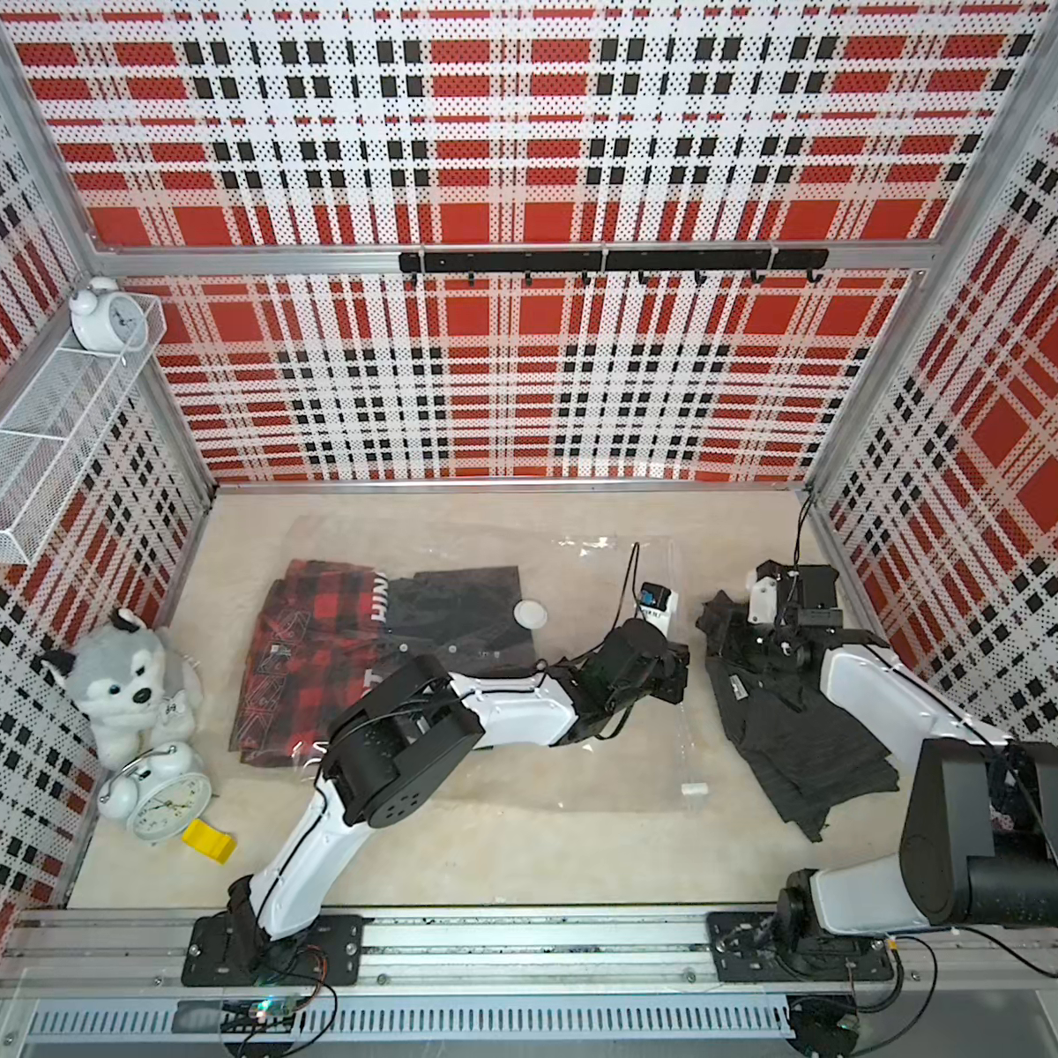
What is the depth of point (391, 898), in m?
0.79
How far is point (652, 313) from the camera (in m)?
1.02
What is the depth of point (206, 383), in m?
1.09
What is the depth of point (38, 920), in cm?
78.5
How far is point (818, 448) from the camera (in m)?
1.22
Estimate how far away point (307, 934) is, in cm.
65.9
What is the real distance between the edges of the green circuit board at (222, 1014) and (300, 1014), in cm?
10.5
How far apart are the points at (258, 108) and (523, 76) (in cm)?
32.2
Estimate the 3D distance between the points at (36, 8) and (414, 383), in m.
0.64
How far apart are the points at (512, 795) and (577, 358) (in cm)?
69.5
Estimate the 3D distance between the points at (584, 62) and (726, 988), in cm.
107.6
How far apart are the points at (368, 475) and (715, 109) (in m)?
0.81
